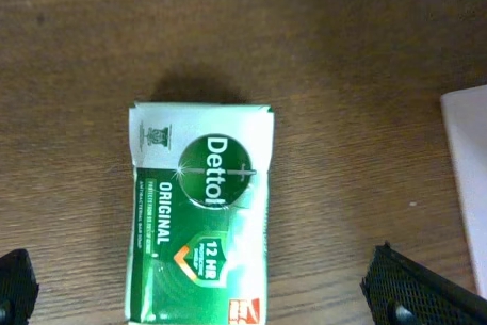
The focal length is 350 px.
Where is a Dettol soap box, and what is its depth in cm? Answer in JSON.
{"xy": [200, 144], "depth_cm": 12.9}
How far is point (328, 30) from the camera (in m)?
0.158
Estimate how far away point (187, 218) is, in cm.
12.9
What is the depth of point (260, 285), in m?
0.133
